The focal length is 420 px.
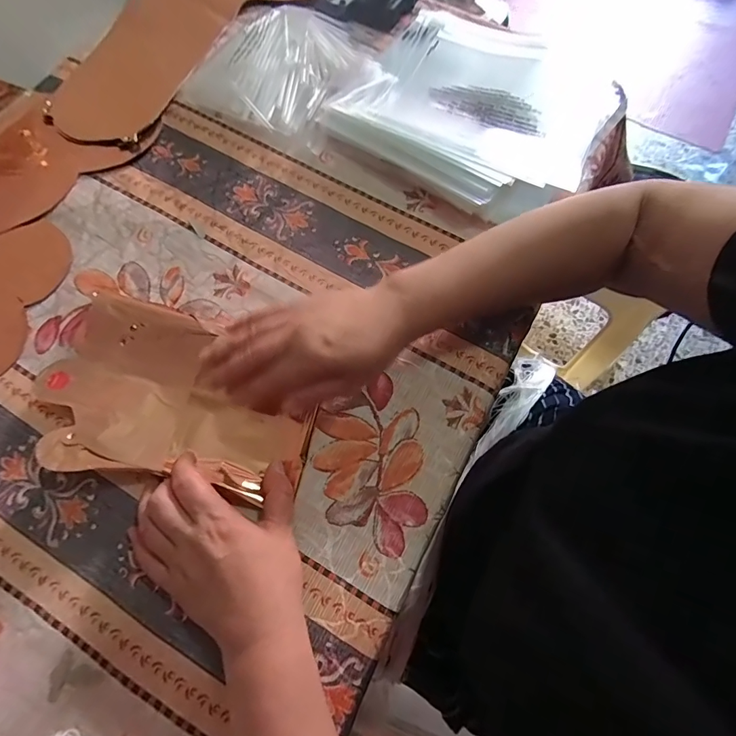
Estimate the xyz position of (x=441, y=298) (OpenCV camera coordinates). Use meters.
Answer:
(0.055, -0.052, 0.310)

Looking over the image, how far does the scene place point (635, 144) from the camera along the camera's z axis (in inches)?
53.20

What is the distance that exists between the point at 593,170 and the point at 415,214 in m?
0.20

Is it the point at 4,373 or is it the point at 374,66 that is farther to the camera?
the point at 374,66

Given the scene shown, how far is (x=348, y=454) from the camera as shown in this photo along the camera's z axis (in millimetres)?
337

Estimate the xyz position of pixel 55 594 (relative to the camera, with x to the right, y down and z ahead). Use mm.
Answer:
(-225, 164, 303)

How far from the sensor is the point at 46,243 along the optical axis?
1.313 feet

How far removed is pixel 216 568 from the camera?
0.27 metres

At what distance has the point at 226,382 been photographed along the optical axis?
0.31 m

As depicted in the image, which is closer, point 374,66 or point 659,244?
point 659,244

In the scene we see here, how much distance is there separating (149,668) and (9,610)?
0.364 ft

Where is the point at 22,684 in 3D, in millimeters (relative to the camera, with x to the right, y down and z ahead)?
(-234, 215, 284)

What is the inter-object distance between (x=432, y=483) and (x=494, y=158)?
0.31m

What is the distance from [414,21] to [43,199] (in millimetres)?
449

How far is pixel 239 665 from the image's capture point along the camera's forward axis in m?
0.25

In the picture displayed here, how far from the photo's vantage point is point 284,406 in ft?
1.01

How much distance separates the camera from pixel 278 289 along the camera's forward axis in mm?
388

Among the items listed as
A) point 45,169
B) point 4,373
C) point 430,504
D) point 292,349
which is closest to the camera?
point 292,349

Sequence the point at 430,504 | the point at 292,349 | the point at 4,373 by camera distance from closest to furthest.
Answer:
the point at 292,349 < the point at 430,504 < the point at 4,373

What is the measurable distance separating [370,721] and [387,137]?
0.80 metres

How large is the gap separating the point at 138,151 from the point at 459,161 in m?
0.33

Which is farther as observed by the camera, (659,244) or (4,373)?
(4,373)

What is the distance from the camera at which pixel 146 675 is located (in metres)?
0.28
